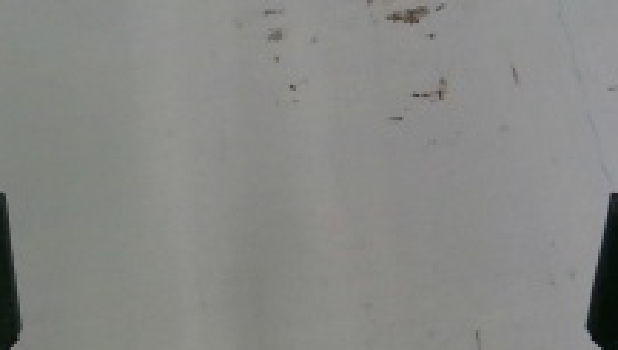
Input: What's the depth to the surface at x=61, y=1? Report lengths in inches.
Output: The depth at the surface at x=61, y=1 is 9.4 inches.
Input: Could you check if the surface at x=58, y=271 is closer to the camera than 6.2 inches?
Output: no
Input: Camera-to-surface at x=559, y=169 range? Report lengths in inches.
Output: Looking through the camera, the surface at x=559, y=169 is about 9.7 inches away.
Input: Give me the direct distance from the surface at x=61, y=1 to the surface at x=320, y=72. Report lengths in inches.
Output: The distance of the surface at x=61, y=1 from the surface at x=320, y=72 is about 4.2 inches.
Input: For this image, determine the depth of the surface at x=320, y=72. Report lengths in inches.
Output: The distance between the lens and the surface at x=320, y=72 is 9.6 inches.
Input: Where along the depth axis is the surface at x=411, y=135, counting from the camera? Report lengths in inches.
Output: The camera sees the surface at x=411, y=135 at a depth of 9.5 inches.
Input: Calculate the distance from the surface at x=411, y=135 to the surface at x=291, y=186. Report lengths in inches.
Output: Going straight from the surface at x=411, y=135 to the surface at x=291, y=186 covers 2.0 inches.
